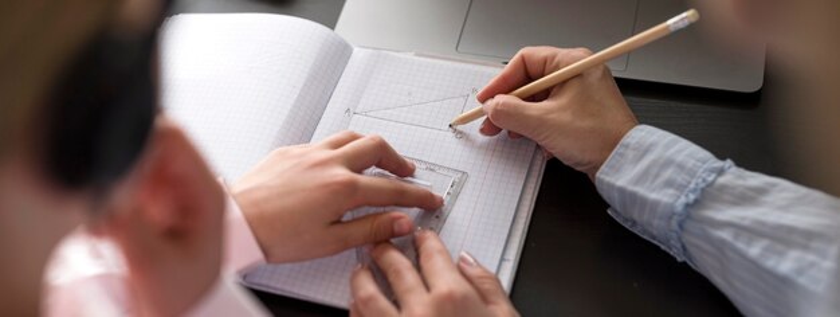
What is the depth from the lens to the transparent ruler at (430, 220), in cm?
77.2
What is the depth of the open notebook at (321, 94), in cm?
86.3
